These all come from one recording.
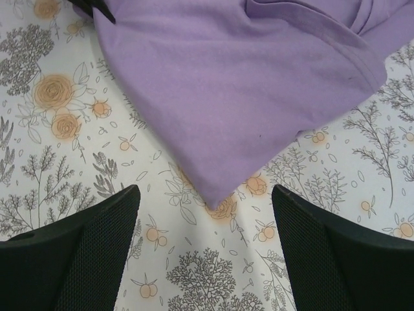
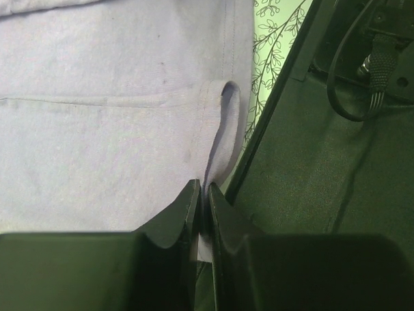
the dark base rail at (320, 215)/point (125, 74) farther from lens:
Point (125, 74)
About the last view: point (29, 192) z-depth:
19.8 centimeters
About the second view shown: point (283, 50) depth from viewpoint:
18.3 centimeters
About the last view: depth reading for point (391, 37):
16.6 centimeters
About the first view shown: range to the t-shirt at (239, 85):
25.4 centimeters
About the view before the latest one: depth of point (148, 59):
26.0 centimeters
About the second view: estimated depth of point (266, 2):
19.1 centimeters
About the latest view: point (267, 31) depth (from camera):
18.7 centimeters
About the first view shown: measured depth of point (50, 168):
24.2 centimeters
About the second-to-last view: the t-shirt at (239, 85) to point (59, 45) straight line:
20.0 centimeters
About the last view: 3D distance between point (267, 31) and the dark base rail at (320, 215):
12.8 centimeters
